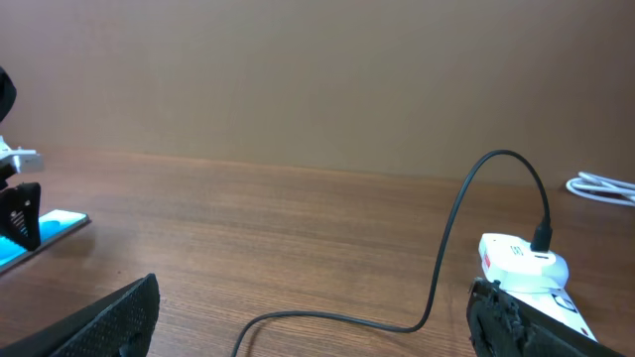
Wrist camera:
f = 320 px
To be level with the white adapter at pixel (530,272), the gripper must still advance 16.5 centimetres.
Laterally, the white adapter at pixel (530,272) lies away from the gripper tips by 20.2 centimetres right.
